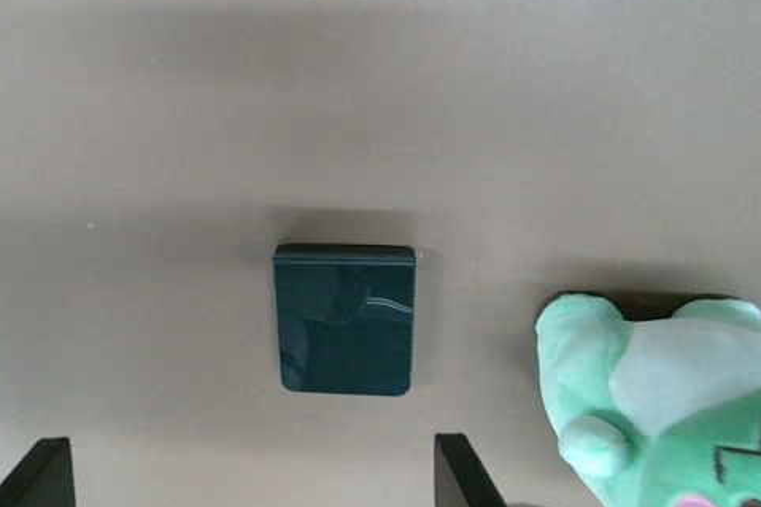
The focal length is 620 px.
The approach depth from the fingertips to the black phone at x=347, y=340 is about six inches.
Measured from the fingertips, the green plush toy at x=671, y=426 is six inches away.
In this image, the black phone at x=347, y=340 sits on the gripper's right.
